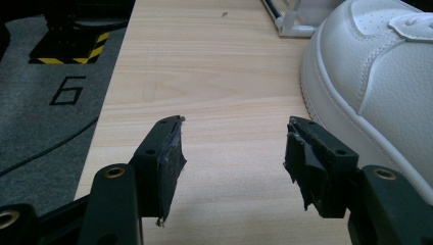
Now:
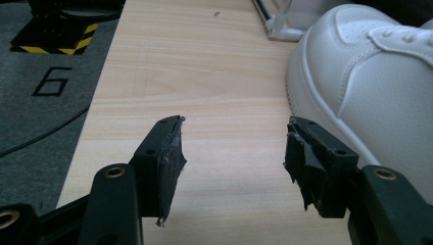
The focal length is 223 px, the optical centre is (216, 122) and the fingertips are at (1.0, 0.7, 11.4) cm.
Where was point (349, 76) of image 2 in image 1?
[370, 69]
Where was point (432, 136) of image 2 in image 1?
out of view
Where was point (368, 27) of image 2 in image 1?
[388, 16]
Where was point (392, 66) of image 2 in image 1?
[419, 57]
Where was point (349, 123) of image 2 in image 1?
[372, 120]
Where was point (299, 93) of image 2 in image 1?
[315, 90]
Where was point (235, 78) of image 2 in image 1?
[246, 78]
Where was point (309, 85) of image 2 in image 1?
[326, 81]
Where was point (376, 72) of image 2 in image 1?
[400, 64]
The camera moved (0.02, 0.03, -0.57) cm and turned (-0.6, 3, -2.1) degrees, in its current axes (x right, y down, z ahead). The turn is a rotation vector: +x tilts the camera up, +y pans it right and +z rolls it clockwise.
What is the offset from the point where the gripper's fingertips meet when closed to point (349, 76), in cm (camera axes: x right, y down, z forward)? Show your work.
Same point in image 1: (370, 69)
Lens distortion: small
Without the rotation = (370, 69) rotated by (0.6, -3, 2.1) degrees = (355, 74)
Disparity in x = 355 - 349 = 6 px, too small to triangulate
Estimated depth: about 13.5 cm
Right of the camera: about 8.2 cm
Down from the camera: about -2.9 cm
From the fingertips = (right, down, depth) - fingertips = (8.2, -2.9, 13.5) - (1.0, 0.7, 11.4) = (7.2, -3.6, 2.1) cm
Between the fingers? no
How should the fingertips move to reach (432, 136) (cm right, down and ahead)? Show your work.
Same point in image 1: out of view, so can't triangulate
Estimated depth: about 9.9 cm
Right of the camera: about 9.7 cm
Down from the camera: about 0.6 cm
From the fingertips = (right, down, depth) - fingertips = (9.7, 0.6, 9.9) - (1.0, 0.7, 11.4) = (8.7, -0.1, -1.5) cm
Between the fingers? no
